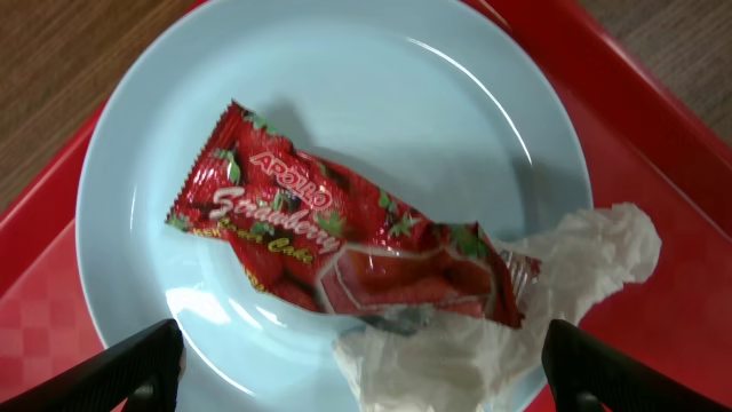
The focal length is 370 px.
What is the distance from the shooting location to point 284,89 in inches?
5.66

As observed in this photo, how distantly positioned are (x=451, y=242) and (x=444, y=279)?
0.013 m

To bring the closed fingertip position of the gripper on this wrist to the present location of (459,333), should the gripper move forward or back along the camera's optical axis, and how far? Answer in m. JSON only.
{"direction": "forward", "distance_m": 0.025}

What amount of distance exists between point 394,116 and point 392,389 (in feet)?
0.323

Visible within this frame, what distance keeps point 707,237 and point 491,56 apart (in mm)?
115

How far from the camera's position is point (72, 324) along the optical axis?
0.157 m

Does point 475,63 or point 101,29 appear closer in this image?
point 475,63

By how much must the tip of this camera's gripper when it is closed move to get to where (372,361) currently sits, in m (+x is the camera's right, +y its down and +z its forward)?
(0.003, 0.020, 0.035)

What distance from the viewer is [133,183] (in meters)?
0.139

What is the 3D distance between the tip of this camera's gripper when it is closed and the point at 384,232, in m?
0.047

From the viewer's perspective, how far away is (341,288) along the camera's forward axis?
12.7 cm

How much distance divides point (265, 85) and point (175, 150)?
1.67 inches

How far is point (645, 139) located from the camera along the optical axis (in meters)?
0.143

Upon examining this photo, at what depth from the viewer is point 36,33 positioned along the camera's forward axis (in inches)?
6.17

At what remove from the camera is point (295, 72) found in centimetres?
14.3

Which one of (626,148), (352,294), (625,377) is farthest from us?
(626,148)

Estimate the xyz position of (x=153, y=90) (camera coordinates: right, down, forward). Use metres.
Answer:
(-0.078, -0.042, 0.134)

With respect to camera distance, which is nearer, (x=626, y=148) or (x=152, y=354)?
(x=152, y=354)

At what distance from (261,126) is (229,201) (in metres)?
0.030

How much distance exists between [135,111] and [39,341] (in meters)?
0.111

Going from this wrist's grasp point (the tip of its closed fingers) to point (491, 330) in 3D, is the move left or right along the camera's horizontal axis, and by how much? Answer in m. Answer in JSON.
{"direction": "right", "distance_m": 0.041}

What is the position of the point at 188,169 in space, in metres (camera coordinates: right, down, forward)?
(-0.068, -0.014, 0.141)

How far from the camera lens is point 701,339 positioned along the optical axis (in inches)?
5.86

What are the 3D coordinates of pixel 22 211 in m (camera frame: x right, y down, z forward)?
(-0.133, 0.001, 0.142)

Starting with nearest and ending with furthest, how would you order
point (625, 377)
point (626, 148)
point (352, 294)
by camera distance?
point (625, 377) < point (352, 294) < point (626, 148)

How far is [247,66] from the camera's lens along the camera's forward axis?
141 millimetres

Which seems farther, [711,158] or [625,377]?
[711,158]
